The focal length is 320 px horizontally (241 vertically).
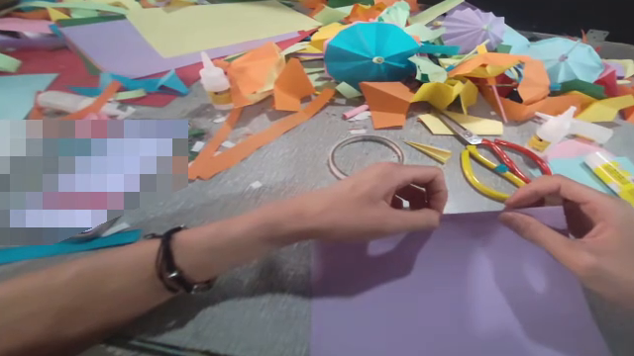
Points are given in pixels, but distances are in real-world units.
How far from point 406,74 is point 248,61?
0.703 feet

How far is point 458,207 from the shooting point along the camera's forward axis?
0.339 meters

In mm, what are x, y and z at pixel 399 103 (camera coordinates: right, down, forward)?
(105, -127, 404)

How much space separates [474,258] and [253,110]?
34.4cm

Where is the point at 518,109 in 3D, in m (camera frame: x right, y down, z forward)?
(0.279, -0.119, 0.390)

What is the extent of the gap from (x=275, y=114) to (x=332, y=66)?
117 mm

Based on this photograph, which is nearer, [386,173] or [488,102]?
[386,173]

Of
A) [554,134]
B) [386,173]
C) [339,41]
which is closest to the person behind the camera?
[386,173]

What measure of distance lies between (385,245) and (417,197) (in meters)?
0.061

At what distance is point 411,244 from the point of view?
293 mm

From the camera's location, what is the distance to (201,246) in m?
0.260

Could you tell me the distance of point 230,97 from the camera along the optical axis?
0.431m

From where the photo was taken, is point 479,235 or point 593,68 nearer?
point 479,235

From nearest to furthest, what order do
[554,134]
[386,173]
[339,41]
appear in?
[386,173], [554,134], [339,41]

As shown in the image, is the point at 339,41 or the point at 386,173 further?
the point at 339,41

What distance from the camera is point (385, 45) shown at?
38.8 centimetres

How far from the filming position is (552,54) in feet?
1.321

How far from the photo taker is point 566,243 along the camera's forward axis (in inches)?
8.34

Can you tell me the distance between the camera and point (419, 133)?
0.398 m

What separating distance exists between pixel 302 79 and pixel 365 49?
0.101 meters

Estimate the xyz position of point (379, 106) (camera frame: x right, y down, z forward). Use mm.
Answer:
(79, -124, 417)

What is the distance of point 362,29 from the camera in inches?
15.22

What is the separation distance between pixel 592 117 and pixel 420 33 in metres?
0.329
